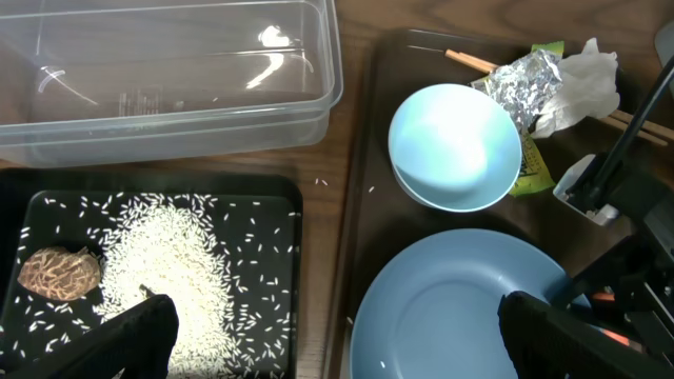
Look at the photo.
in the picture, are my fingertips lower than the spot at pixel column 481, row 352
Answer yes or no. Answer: No.
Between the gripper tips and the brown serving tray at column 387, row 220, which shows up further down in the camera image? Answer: The gripper tips.
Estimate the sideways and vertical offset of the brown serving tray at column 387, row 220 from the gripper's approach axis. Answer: Right by 4.6 centimetres, down by 9.9 centimetres.
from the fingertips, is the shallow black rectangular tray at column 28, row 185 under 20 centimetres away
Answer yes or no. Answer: No.
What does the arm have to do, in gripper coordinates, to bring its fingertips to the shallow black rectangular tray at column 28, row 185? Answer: Left by 28.6 centimetres, down by 6.1 centimetres, forward by 21.0 centimetres.
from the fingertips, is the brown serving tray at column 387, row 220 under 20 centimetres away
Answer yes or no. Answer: No.
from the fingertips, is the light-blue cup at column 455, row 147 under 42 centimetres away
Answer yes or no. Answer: Yes.
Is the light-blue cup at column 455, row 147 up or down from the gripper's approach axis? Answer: Down.
